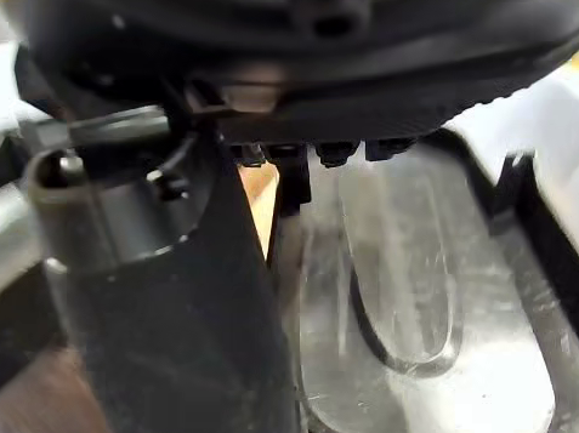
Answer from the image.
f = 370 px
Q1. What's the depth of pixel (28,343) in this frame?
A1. About 9 centimeters from the camera.

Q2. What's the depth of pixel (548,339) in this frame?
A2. About 11 centimeters from the camera.

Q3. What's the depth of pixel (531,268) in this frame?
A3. About 13 centimeters from the camera.

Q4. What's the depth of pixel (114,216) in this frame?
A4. About 5 centimeters from the camera.

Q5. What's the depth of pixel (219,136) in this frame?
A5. About 6 centimeters from the camera.

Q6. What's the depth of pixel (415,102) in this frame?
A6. About 6 centimeters from the camera.

